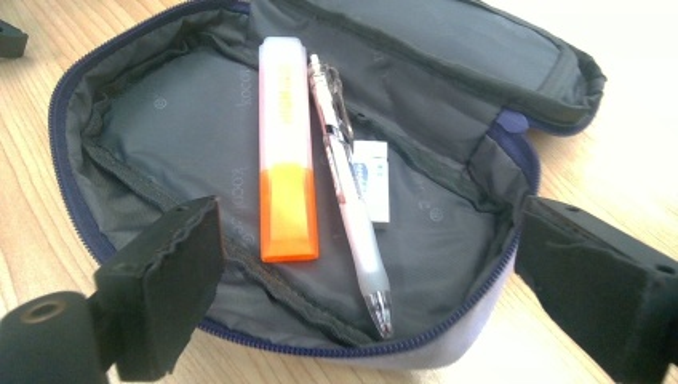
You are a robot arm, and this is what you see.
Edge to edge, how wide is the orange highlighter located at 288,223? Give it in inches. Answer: 0.9 inches.
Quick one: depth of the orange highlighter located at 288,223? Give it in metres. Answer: 0.148 metres.
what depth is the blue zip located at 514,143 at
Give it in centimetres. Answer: 15.9 centimetres.
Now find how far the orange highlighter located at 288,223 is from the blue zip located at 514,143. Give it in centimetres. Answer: 10.8 centimetres.
